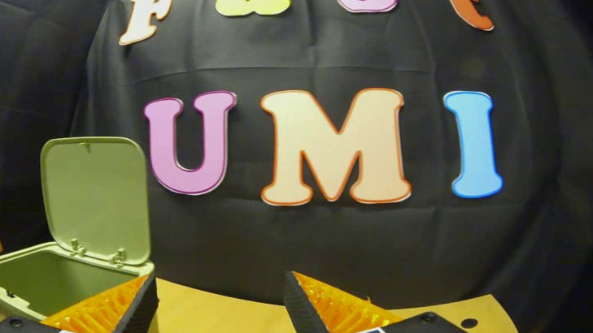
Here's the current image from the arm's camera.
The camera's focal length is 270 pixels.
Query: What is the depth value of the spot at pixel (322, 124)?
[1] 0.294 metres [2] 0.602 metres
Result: [2] 0.602 metres
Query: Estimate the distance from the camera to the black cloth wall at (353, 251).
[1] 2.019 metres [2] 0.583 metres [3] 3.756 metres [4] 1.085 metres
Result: [2] 0.583 metres
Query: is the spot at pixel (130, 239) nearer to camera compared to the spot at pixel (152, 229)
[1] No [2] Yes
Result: [2] Yes
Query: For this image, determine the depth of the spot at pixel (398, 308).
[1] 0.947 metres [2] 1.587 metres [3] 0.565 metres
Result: [3] 0.565 metres
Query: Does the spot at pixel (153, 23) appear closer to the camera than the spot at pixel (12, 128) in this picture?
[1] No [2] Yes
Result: [1] No
